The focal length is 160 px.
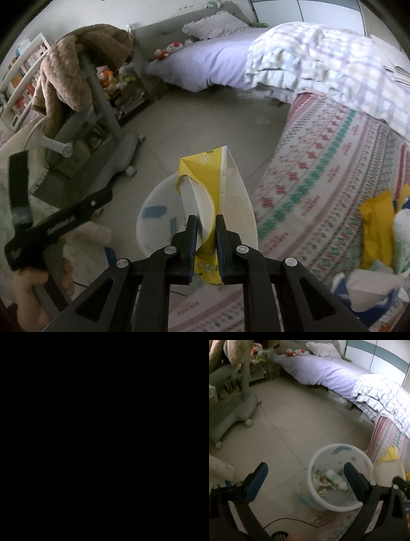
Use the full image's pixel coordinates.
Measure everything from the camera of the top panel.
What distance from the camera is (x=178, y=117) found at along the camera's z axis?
1028 mm

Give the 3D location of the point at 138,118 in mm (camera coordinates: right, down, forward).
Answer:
(-636, -574, 1309)

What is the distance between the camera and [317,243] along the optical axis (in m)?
0.146

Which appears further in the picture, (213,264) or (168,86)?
(168,86)

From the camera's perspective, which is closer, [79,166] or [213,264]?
[213,264]

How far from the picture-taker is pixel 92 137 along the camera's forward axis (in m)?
1.193

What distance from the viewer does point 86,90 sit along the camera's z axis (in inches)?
17.75

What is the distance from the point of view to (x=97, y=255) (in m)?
0.487

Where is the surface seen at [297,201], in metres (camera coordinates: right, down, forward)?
(0.122, 0.030, 0.184)

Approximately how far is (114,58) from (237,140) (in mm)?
796

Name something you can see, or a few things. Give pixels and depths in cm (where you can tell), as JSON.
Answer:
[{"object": "yellow wrapper", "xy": [379, 225]}, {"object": "blue-and-white pack", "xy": [371, 291]}, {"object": "yellow-and-white carton", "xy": [215, 189], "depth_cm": 12.5}, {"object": "patterned rug", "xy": [320, 166], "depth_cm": 19.5}]

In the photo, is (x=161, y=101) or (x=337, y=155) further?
(x=161, y=101)

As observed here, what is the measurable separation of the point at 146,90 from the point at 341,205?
165.2 cm

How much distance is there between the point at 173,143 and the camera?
864 millimetres

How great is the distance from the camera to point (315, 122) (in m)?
0.239

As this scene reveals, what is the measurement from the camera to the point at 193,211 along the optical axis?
11.9 cm

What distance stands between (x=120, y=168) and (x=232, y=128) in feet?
2.159

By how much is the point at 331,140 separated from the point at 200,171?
0.808 ft
